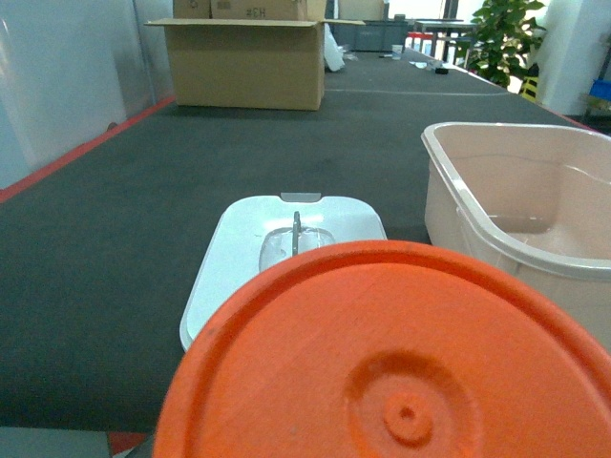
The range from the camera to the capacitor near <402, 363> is 7.9cm.
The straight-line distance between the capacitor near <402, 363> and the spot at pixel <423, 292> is 1.8cm.
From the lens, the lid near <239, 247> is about 50.4cm away.
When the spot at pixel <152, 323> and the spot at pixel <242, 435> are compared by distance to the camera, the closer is the spot at pixel <242, 435>.
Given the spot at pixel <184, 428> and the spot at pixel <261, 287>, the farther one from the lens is the spot at pixel <261, 287>.
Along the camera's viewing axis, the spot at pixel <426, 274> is 9.3cm out.
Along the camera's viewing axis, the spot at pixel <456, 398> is 7.4cm out.
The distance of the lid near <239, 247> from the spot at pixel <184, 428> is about 44.3cm.
